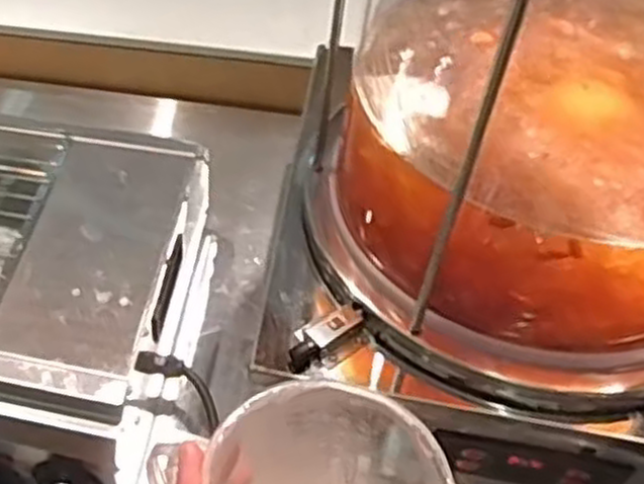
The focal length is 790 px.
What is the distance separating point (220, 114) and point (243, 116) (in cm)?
2.8

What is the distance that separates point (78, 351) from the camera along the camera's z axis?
55.3 cm

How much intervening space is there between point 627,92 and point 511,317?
167 mm

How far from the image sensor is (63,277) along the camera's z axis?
0.594 metres

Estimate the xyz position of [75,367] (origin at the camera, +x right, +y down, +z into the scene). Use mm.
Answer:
(-177, 90, 543)

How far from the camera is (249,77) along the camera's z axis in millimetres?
973

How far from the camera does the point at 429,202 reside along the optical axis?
0.513 metres

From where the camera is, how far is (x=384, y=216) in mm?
563

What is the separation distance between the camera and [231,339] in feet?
2.466

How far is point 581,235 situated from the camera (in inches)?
18.96

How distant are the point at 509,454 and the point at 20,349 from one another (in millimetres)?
364

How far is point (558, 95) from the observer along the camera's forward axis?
56.6 centimetres

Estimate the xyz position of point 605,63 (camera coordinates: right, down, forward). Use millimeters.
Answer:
(186, -122, 599)

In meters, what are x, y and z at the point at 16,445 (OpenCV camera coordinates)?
(-0.225, 0.150, 0.549)

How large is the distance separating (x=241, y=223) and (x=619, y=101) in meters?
0.403

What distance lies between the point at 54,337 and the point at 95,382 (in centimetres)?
5.0

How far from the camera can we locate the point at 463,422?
60.0 cm

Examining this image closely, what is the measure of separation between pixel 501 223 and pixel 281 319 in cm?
17.4
